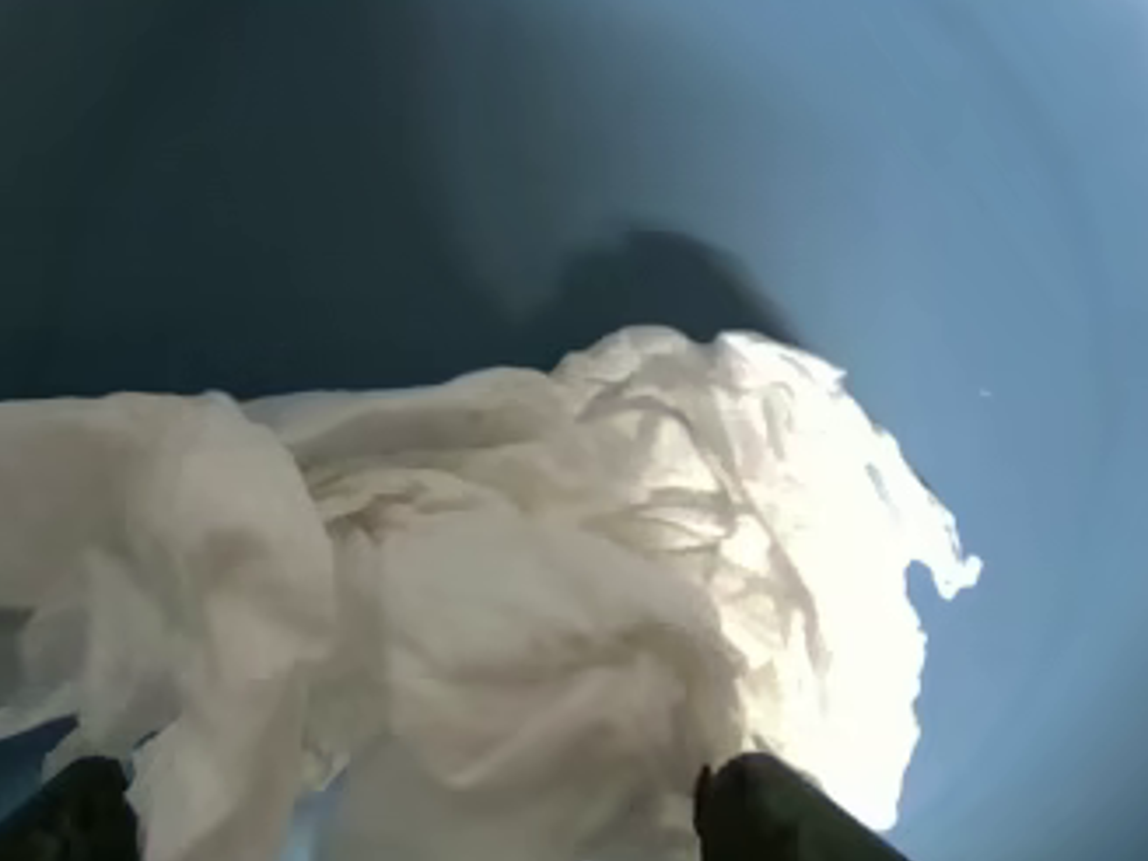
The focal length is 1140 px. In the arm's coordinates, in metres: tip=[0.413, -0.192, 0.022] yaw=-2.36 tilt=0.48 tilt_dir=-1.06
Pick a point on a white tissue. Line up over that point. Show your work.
White tissue: at (502, 589)
Where the gripper would land: (403, 817)
Offset right in the picture ≈ 0.008 m
Offset up in the picture ≈ 0.019 m
Picture right, in the arm's axes = (cos(yaw), sin(yaw)) = (cos(-2.36), sin(-2.36)) = (-0.710, -0.704)
Picture up, in the arm's axes = (-sin(yaw), cos(yaw)) = (0.704, -0.710)
Move = offset right * picture right + offset up * picture up = 0.008 * (-0.710, -0.704) + 0.019 * (0.704, -0.710) = (0.008, -0.019) m
New position = tip + move = (0.413, -0.192) + (0.008, -0.019) = (0.421, -0.211) m
Length of the move = sqrt(0.008^2 + (-0.019)^2) = 0.021 m
Lined up before moving (within 0.02 m)? 0.021 >= 0.02, so no
